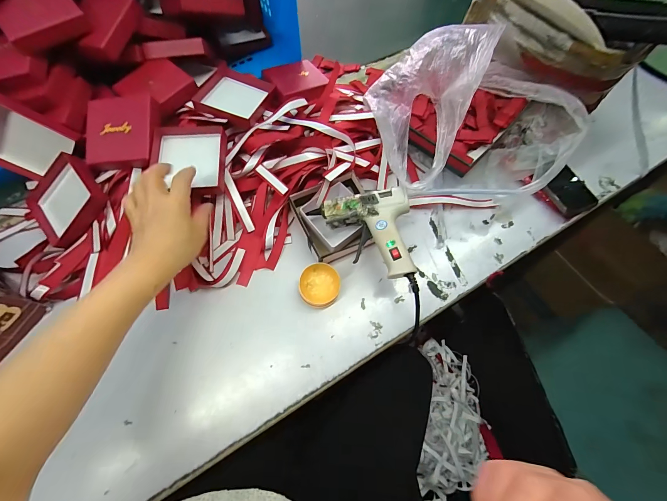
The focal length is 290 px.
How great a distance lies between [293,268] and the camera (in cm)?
40.2

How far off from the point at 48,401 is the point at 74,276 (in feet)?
0.681

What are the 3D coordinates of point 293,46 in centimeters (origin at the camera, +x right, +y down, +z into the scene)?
(-6.9, -34.8, 50.0)

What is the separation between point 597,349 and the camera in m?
1.085

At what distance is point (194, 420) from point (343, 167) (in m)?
0.361

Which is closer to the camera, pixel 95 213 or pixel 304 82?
pixel 95 213

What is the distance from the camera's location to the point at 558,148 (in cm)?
38.0

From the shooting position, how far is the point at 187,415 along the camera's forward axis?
0.333 metres

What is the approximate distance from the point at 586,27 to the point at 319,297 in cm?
49.3

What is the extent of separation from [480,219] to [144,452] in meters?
0.517

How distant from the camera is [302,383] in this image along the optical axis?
0.348 meters

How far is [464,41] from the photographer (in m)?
0.367

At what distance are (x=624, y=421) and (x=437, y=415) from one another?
2.664 ft

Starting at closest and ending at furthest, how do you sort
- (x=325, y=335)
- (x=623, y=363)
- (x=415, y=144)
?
(x=325, y=335), (x=415, y=144), (x=623, y=363)

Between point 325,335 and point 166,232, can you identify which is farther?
point 325,335

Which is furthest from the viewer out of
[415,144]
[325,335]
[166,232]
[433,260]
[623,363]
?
[623,363]

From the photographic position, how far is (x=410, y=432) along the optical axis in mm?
508

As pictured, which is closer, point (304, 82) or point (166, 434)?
point (166, 434)

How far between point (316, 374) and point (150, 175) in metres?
0.298

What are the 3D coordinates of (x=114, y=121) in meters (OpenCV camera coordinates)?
(-0.291, -0.170, 0.388)

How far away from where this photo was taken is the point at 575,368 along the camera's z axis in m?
1.136

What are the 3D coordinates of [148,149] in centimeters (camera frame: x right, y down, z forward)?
(-24.2, -13.1, 38.3)

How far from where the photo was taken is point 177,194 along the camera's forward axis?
32.4 centimetres
